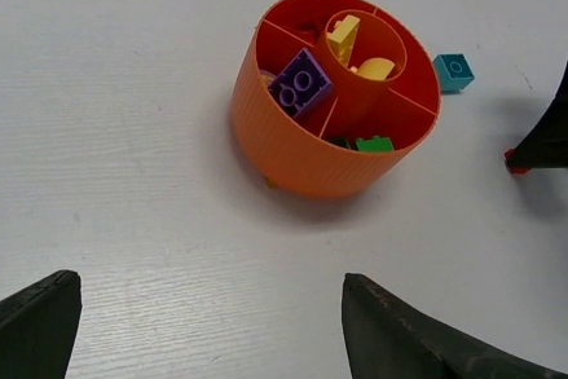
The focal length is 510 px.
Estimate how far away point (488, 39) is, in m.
0.577
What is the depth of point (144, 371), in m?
0.345
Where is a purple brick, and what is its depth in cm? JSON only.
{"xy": [302, 87], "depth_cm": 35.3}
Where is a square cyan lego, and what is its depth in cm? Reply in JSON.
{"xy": [453, 70], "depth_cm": 51.1}
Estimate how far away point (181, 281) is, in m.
0.377
